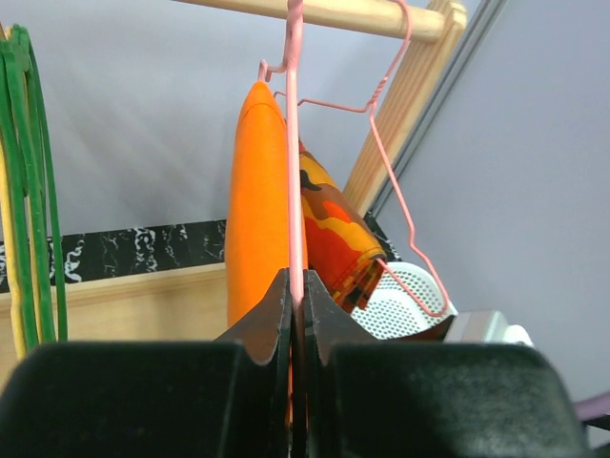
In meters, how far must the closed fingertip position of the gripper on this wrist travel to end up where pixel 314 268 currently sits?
0.346

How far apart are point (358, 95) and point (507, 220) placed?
1.271ft

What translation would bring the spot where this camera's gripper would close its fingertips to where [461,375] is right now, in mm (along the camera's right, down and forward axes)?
(16, -7, -116)

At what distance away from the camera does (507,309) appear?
74.8 cm

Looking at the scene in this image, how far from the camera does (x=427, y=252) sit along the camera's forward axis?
918mm

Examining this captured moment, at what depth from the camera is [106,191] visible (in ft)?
2.287

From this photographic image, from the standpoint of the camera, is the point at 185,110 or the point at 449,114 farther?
the point at 449,114

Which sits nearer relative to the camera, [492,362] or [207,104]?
[492,362]

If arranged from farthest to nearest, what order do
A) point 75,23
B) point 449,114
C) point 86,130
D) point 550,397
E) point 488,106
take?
point 449,114 → point 488,106 → point 86,130 → point 75,23 → point 550,397

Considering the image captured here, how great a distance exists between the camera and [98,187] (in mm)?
685

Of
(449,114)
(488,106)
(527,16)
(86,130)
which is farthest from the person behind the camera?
(449,114)

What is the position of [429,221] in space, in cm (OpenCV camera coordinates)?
(29.8, -2.6, 90.2)

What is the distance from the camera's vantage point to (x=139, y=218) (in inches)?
30.62

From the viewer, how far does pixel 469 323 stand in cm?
20.7

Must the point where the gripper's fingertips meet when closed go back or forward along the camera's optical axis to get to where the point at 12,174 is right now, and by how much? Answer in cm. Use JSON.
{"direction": "forward", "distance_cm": 9.9}

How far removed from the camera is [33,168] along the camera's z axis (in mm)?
261

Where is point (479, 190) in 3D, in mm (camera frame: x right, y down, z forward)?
(363, -88, 775)

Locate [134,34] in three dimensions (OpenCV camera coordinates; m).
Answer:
(-0.242, -0.278, 0.518)

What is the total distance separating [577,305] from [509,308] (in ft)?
0.413

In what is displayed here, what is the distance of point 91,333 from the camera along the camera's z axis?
0.614 meters

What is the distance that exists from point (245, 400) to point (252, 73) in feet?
2.177

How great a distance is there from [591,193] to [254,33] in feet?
1.975

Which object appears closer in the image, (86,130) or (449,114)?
(86,130)

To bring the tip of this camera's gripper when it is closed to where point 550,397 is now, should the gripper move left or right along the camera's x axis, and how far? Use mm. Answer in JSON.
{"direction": "right", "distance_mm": 23}

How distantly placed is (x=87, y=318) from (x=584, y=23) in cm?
94.5

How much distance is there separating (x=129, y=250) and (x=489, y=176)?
2.451ft

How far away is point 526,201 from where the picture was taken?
69.3 cm
